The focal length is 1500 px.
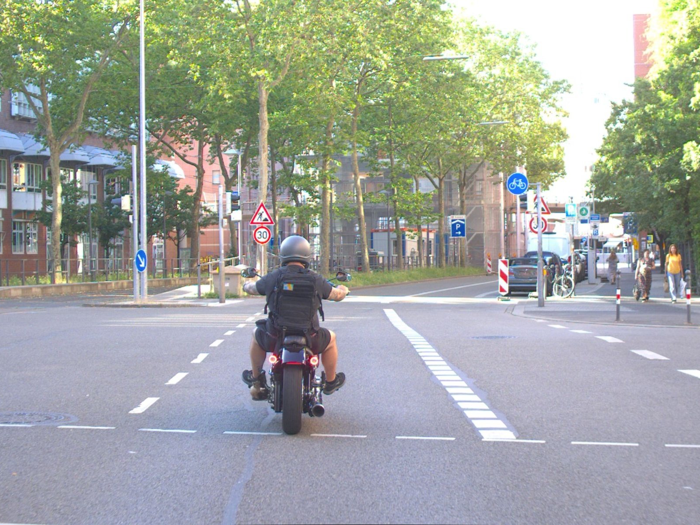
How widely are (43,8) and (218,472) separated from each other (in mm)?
42265

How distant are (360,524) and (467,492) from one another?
1337 mm

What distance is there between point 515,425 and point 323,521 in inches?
184

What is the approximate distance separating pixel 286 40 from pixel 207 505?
37.8 m

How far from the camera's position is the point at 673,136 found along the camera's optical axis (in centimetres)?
4025

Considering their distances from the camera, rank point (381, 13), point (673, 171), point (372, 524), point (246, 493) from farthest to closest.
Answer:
1. point (381, 13)
2. point (673, 171)
3. point (246, 493)
4. point (372, 524)

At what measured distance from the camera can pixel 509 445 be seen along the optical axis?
11.5 m

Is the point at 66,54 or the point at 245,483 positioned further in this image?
the point at 66,54

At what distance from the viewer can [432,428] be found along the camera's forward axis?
41.1 ft

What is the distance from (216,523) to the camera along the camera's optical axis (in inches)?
325

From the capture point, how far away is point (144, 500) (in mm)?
9055

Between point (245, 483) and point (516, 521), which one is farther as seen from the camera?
point (245, 483)

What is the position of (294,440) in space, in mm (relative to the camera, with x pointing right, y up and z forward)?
(-427, -1356, 11522)

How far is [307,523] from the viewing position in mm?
8304

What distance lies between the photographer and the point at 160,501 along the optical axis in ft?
29.6

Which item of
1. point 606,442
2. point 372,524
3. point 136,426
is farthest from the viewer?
point 136,426

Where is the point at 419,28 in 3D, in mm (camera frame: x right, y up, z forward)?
(2966, 9948, 64059)

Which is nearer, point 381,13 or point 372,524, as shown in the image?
point 372,524

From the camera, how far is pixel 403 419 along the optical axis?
1322cm

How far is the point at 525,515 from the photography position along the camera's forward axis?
8606 millimetres

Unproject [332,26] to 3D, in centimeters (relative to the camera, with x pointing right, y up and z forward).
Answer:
(-58, 768, 4908)

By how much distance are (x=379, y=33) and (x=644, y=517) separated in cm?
4991

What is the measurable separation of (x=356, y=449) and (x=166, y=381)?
5.92 meters
